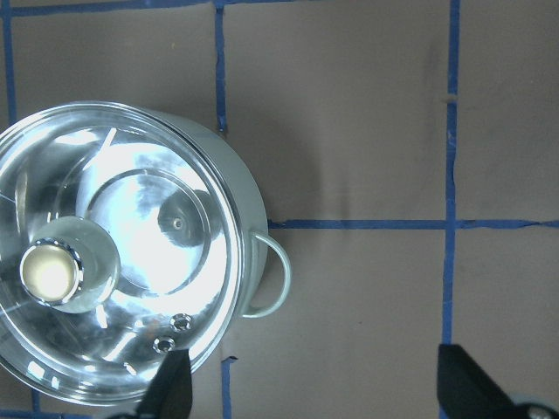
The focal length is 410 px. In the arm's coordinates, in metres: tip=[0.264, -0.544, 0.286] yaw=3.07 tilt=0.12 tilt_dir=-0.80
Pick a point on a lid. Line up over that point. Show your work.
Lid: pixel (88, 168)
Spot straight below the gripper: (316, 253)
Gap right in the image ≈ -0.223 m
Gap up in the image ≈ 0.096 m
Image right, in the arm's axes = (cos(yaw), sin(yaw)) = (cos(3.07), sin(3.07)) = (-0.997, 0.072)
Image up, in the arm's axes = (-sin(yaw), cos(yaw)) = (-0.072, -0.997)
Move = gap right × image right + gap up × image up = -0.223 × (-0.997, 0.072) + 0.096 × (-0.072, -0.997) = (0.215, -0.112) m
New position = tip + move = (0.264, -0.544) + (0.215, -0.112) = (0.479, -0.656) m
Length of the move = √(0.215² + (-0.112)²) = 0.242 m
Lined up before the move (within 0.02 m)? 0.242 ≥ 0.02, so no
